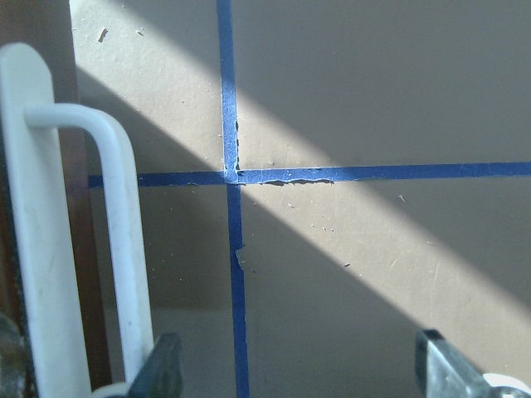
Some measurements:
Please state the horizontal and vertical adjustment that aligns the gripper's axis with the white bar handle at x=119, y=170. Left: 7.3 centimeters / up: 7.0 centimeters.
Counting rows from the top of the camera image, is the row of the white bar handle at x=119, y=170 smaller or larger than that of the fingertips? Smaller.
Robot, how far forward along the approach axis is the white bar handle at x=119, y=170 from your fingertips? 0.6 centimeters.
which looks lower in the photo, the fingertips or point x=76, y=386 Point x=76, y=386.
